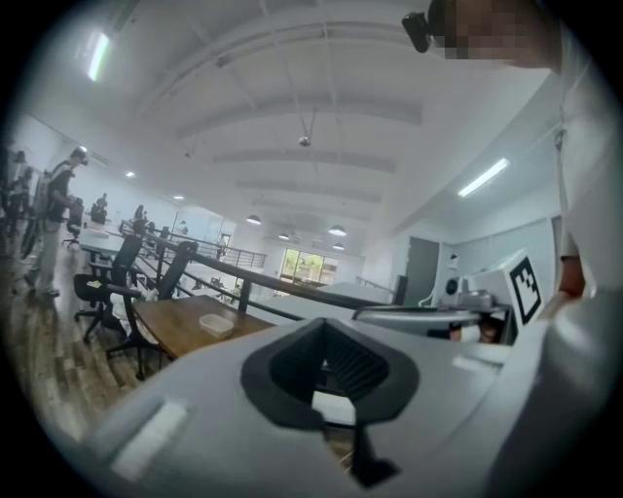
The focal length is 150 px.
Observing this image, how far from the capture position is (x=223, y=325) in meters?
0.693

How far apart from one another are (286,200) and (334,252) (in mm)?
3228

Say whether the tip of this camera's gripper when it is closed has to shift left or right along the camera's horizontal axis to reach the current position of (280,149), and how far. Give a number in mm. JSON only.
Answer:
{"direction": "left", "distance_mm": 1079}

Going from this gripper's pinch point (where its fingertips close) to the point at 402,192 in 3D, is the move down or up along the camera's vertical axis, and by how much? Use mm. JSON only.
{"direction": "up", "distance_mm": 1160}

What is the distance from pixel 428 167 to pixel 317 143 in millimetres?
2572

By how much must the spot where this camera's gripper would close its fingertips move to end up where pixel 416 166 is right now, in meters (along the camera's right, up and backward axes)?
(1.609, 1.409, -1.936)

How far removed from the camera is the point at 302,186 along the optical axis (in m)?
5.191

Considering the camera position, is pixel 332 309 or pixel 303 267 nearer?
pixel 332 309

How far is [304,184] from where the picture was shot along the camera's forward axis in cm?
504.2

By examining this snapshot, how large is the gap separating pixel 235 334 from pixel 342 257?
637.2cm

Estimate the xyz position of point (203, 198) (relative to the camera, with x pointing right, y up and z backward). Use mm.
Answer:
(-4281, 1772, -4453)

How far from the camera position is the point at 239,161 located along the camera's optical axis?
4066 millimetres

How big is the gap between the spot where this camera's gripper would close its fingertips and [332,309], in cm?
252.0

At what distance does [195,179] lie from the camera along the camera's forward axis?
3895mm

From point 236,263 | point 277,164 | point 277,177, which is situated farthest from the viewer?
point 236,263

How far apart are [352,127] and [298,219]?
536.4cm

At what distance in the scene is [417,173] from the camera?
1994 millimetres

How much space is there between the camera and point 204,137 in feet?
9.858

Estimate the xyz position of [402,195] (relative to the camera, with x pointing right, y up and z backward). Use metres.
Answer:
(1.646, 1.041, -2.638)

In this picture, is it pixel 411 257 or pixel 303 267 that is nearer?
pixel 411 257

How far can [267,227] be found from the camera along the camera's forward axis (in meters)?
7.305

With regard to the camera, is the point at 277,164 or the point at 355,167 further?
the point at 277,164

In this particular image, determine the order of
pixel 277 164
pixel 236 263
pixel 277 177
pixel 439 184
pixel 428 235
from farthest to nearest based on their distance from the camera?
pixel 236 263 > pixel 277 177 > pixel 277 164 > pixel 428 235 > pixel 439 184

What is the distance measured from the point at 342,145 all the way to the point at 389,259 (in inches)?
122.50

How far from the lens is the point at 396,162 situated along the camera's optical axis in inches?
122.46

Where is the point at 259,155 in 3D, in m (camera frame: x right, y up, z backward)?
(-1.841, 2.787, -3.850)

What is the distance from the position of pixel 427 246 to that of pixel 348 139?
338.5 cm
